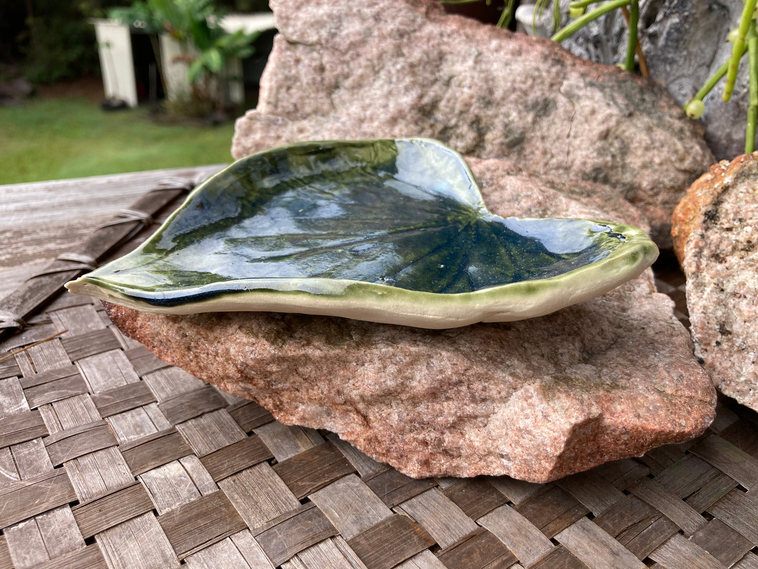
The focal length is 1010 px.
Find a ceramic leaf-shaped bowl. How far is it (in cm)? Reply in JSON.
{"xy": [366, 243], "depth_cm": 34.3}
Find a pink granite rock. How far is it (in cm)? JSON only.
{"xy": [465, 369], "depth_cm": 31.3}
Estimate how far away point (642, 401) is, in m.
0.309
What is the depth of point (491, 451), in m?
0.313
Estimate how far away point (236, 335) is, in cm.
32.0
